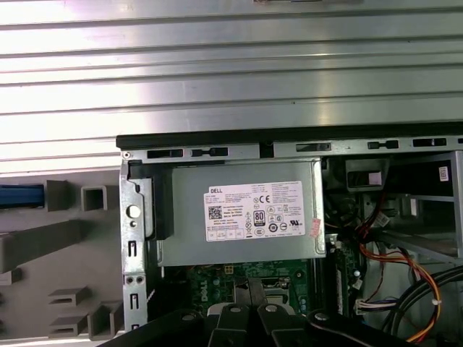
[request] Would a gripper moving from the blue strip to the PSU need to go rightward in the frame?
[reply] yes
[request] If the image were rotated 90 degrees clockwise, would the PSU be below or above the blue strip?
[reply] below
